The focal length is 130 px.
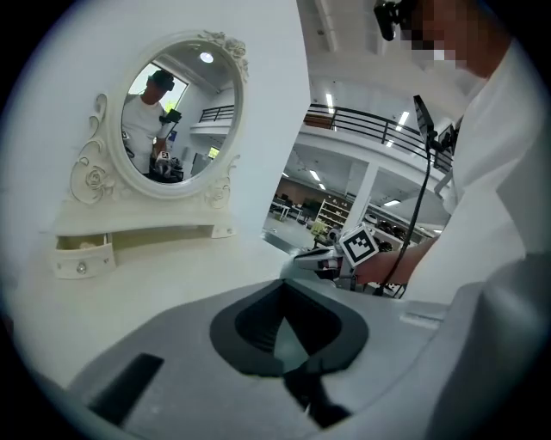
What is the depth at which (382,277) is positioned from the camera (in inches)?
9.09

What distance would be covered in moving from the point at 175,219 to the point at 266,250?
19.16 inches

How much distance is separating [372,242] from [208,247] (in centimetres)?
57.8

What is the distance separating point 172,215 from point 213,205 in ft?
0.769

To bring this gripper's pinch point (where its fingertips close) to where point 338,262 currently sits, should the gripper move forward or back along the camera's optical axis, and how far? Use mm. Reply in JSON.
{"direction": "forward", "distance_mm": 151}

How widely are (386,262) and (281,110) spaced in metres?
1.104

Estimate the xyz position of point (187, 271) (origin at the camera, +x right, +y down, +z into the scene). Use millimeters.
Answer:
(-286, 166, 343)

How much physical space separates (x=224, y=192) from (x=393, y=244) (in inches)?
140.16

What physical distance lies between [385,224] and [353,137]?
2257 mm

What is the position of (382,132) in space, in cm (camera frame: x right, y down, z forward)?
(268.1, -221.3, 242.0)

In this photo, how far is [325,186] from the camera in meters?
5.454

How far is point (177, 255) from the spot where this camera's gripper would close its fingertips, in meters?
0.456

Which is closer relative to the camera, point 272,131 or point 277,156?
point 272,131

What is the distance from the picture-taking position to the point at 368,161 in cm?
250.2

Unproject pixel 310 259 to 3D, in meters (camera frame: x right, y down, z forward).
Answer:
(0.076, 0.096, 0.295)

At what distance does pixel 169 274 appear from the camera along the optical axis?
0.962ft

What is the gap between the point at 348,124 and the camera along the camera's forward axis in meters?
2.817

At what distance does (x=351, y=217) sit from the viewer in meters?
2.780

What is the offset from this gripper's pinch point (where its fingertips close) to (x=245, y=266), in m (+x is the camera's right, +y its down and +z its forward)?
(-0.141, 0.146, 0.398)

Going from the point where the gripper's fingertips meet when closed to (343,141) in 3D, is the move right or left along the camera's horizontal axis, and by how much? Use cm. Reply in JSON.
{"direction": "right", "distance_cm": 157.8}

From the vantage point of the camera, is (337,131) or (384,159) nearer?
(384,159)

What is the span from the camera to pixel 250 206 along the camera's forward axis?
100.7 centimetres

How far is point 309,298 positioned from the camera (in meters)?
0.077

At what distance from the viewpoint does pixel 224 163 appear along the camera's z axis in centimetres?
58.2

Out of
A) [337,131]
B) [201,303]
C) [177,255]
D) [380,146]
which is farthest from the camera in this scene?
[337,131]

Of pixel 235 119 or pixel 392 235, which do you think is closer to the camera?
pixel 235 119

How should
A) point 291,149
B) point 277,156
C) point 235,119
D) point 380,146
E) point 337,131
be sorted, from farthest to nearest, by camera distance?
point 337,131
point 380,146
point 291,149
point 277,156
point 235,119
